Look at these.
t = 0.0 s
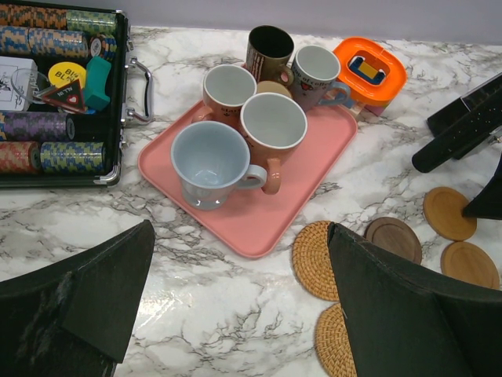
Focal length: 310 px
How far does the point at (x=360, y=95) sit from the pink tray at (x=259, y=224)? I get 10.2 inches.
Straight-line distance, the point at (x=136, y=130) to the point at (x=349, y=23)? It's about 18.1 inches.
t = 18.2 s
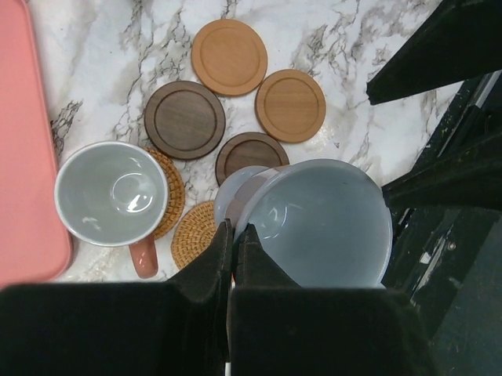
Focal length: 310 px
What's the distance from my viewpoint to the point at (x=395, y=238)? Around 16.3 inches.
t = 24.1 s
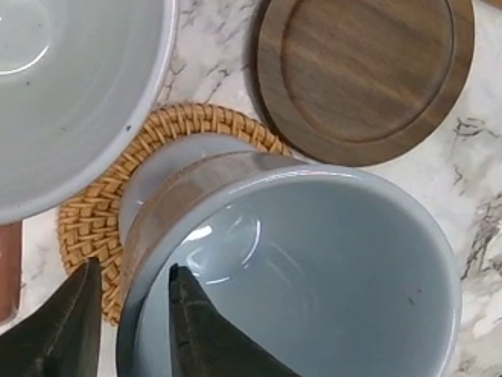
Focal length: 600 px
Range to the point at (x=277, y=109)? I'd estimate 9.0 inches.
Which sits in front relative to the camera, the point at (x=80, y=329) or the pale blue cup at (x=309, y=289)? The point at (x=80, y=329) is closer.
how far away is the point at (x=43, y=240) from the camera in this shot The point at (x=43, y=240) sits about 8.6 inches away.
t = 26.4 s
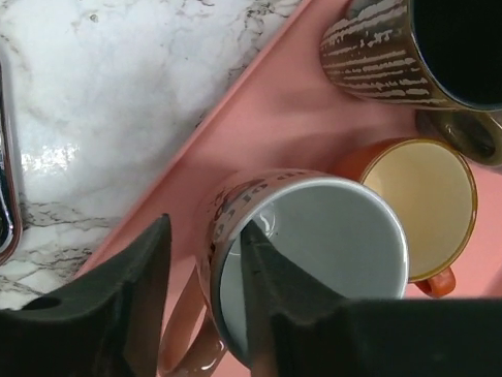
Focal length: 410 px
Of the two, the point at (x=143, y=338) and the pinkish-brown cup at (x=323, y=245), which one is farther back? The farther one is the pinkish-brown cup at (x=323, y=245).
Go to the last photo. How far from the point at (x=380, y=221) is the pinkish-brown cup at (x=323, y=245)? Just about 1.5 inches.
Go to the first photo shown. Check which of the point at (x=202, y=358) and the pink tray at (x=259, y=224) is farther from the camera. The pink tray at (x=259, y=224) lies farther out.
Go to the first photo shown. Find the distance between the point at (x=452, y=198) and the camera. About 19.4 inches from the camera.
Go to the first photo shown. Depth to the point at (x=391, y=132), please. The camera is 21.0 inches from the point at (x=391, y=132).
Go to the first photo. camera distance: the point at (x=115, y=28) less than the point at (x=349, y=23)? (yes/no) yes
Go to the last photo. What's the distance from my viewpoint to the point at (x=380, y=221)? It's about 5.5 inches away.
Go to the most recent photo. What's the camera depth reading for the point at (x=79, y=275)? Maybe 7.2 inches.
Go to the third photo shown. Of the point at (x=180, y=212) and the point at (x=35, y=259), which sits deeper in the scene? That would be the point at (x=35, y=259).
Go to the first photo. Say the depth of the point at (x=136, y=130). The camera is 17.4 inches from the point at (x=136, y=130).
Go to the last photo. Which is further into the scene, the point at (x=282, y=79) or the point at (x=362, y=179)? The point at (x=282, y=79), I'd say.
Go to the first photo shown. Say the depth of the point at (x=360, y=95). It's roughly 18.9 inches from the lens.
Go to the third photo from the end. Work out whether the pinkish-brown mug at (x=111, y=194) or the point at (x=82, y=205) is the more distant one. The more distant is the pinkish-brown mug at (x=111, y=194).
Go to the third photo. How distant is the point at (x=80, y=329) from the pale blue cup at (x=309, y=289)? Estimated: 4.0 inches.
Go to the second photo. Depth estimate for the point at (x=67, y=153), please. About 12.8 inches from the camera.
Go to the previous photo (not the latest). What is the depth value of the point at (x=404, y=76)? The camera is 9.5 inches from the point at (x=404, y=76).
